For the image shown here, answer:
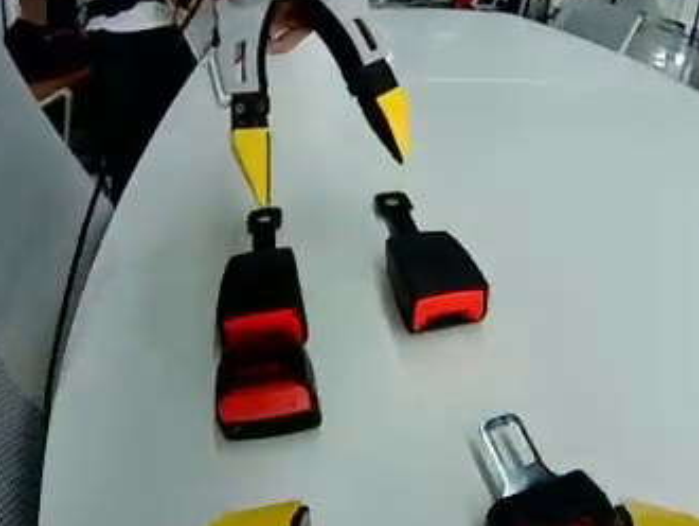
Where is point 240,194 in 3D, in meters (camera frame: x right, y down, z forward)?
(-0.103, -0.065, 0.413)

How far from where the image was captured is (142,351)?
0.869 ft

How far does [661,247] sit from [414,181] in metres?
0.24

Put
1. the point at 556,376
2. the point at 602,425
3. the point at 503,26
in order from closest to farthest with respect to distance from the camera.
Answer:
the point at 602,425 → the point at 556,376 → the point at 503,26

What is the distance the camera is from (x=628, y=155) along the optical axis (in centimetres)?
48.8

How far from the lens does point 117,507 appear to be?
182mm

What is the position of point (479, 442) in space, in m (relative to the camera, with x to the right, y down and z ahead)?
(0.063, 0.088, 0.204)

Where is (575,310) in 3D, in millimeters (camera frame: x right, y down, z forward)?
(150, 30, 273)

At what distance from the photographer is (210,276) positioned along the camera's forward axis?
31.8cm

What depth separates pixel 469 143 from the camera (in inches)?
19.29

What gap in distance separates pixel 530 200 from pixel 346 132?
9.27 inches

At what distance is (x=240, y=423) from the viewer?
0.20m

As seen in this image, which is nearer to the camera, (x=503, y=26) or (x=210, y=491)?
(x=210, y=491)

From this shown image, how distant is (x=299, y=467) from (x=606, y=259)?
0.910 feet

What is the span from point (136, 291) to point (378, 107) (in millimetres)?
213

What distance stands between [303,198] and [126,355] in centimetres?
20.5

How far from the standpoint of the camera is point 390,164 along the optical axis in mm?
446

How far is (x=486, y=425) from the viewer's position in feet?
0.66

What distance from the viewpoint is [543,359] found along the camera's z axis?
242mm

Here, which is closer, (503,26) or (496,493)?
(496,493)

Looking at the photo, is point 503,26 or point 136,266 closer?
point 136,266

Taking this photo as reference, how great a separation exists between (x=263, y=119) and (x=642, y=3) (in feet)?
20.44

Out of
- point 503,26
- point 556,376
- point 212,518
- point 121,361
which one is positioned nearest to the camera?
point 212,518
